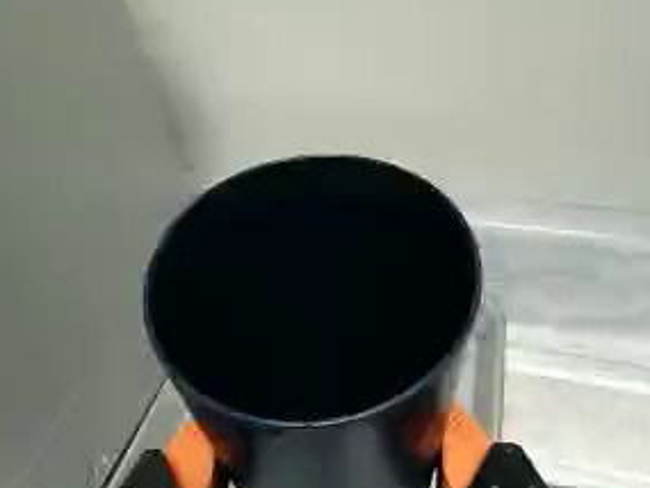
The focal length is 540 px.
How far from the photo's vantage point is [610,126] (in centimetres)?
35.0

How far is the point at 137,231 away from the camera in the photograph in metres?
0.344

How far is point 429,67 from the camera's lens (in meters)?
0.362

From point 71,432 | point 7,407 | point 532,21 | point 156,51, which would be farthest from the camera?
point 156,51

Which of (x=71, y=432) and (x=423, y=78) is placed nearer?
(x=71, y=432)

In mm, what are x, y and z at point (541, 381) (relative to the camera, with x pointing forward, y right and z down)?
(391, 159, 102)

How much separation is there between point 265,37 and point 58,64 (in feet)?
0.484

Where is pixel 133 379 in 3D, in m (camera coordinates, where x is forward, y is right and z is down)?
(0.350, -0.126, 0.090)

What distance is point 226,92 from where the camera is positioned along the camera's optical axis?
0.416 meters

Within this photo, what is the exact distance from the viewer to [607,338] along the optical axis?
40.7 cm

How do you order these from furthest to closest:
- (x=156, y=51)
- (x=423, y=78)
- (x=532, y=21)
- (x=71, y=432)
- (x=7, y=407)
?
(x=156, y=51) → (x=423, y=78) → (x=532, y=21) → (x=71, y=432) → (x=7, y=407)

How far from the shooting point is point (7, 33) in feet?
0.805

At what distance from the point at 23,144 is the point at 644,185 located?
362 mm

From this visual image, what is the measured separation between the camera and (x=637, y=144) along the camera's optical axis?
13.82 inches

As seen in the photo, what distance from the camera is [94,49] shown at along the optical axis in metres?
0.298

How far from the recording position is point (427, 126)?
387 millimetres

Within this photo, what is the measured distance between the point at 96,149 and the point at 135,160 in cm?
3.5

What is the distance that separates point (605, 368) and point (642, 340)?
3.5 centimetres

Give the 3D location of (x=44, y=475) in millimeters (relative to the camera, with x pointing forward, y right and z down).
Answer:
(278, -151, 124)

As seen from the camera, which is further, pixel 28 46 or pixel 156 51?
pixel 156 51

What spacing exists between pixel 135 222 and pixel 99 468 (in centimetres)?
15.3

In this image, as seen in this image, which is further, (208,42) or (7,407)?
(208,42)

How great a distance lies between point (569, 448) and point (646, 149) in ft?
0.646
